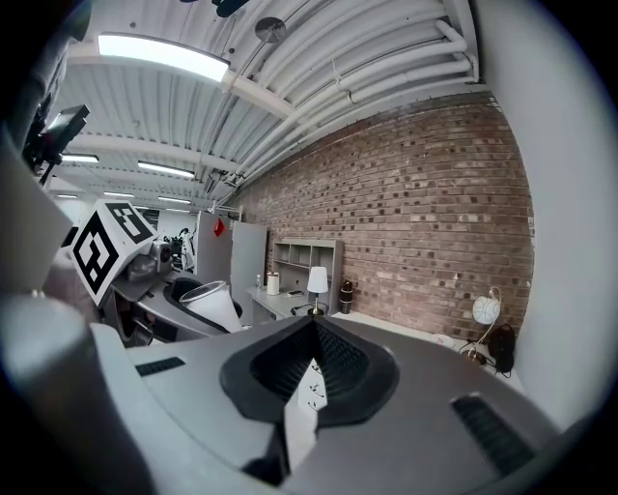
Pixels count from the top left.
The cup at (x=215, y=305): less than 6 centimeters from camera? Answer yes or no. no
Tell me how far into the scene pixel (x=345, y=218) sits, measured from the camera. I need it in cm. around 124.4 centimeters
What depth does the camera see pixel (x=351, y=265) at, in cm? around 118.3 centimeters
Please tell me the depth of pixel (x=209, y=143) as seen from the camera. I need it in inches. around 72.7 inches
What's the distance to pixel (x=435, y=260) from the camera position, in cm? around 76.5 centimeters
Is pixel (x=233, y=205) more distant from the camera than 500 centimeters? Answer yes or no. no
